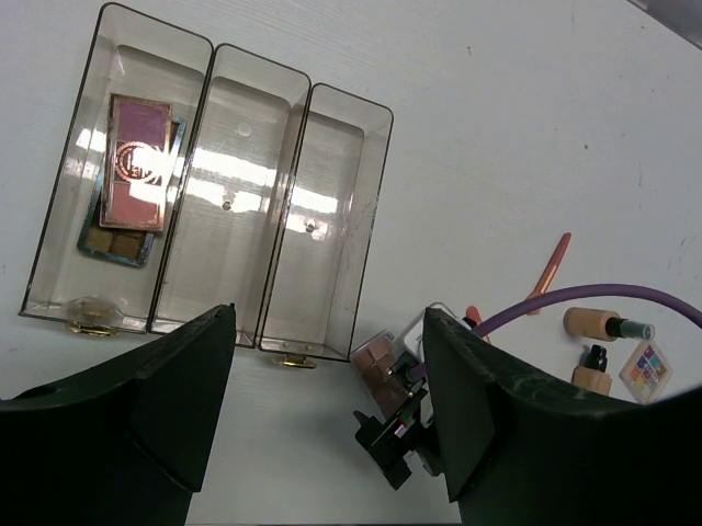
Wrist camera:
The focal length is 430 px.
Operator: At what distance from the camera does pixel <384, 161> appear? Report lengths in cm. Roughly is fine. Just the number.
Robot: 44
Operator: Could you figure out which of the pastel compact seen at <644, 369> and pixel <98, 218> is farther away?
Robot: pastel compact seen at <644, 369>
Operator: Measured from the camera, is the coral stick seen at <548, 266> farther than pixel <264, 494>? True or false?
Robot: True.
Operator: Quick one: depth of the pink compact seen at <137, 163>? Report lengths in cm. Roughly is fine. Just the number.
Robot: 34
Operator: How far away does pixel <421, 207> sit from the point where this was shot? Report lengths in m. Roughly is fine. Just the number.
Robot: 0.46
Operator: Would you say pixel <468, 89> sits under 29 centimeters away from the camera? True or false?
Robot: False.
